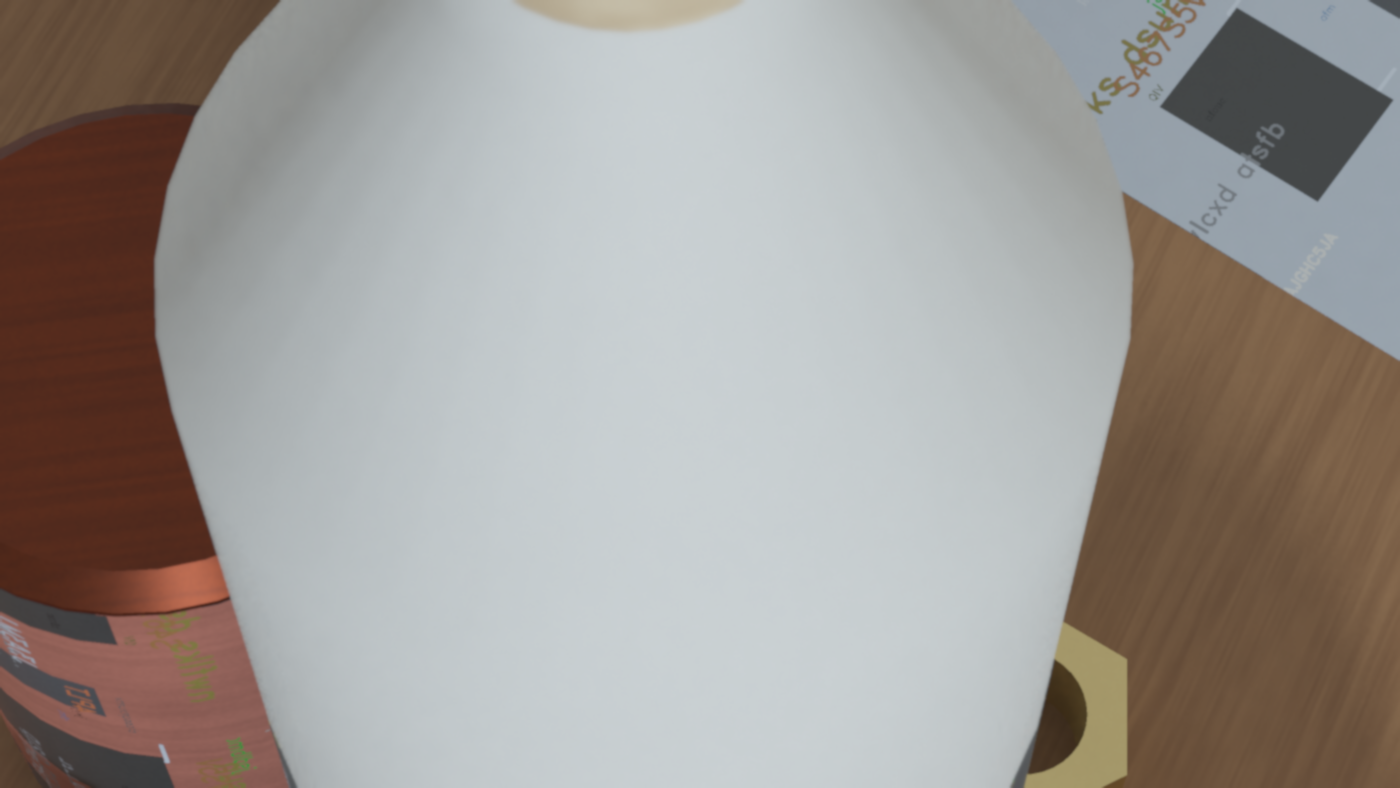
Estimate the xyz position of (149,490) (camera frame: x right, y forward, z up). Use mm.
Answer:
(-69, 441, -12)

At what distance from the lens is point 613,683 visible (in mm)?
294

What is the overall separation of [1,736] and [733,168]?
1.006 ft

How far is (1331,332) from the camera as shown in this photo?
57.4 centimetres

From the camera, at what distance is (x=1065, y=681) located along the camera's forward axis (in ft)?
1.75

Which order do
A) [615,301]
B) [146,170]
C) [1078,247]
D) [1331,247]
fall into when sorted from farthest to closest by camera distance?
[1331,247]
[146,170]
[1078,247]
[615,301]

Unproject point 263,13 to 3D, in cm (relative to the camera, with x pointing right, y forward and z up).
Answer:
(-7.5, 60.2, 6.5)

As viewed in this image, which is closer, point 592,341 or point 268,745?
point 592,341

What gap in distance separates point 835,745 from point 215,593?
0.15 metres

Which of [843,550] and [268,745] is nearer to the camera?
[843,550]

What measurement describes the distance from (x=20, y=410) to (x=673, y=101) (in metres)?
0.20

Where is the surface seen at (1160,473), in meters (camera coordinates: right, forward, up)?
(0.074, 0.563, -0.013)

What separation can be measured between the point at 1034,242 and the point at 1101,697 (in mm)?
241

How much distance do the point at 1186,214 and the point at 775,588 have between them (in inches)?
12.05

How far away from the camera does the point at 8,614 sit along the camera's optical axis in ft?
1.47

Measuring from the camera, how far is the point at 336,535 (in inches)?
11.63

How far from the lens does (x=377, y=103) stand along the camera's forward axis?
27.5cm

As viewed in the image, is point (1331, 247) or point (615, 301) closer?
point (615, 301)

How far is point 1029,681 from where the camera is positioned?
34.6 centimetres

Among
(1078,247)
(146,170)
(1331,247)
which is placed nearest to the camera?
(1078,247)

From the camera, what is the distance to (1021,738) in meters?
0.36

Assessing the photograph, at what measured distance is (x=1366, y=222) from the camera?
583 mm

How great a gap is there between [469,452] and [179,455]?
0.17 m
